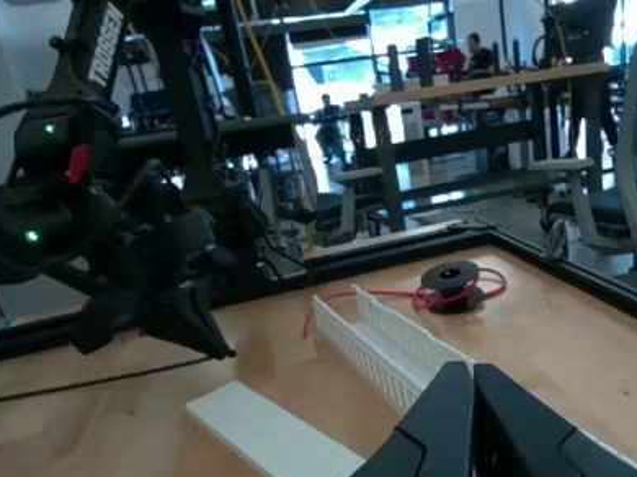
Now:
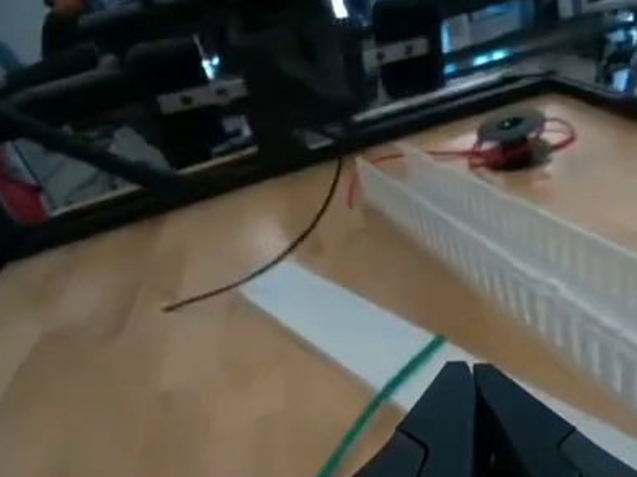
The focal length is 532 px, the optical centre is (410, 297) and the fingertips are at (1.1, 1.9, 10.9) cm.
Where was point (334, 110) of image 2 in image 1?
[292, 245]
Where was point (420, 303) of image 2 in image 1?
[355, 430]
